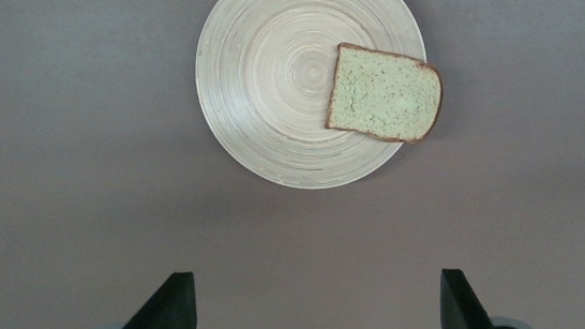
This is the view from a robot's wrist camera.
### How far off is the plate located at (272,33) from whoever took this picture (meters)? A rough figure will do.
about 0.55 m

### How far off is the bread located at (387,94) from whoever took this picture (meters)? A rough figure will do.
about 0.53 m

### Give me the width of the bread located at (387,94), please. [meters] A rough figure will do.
about 0.14 m

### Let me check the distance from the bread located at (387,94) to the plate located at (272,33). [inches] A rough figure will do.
about 7 in

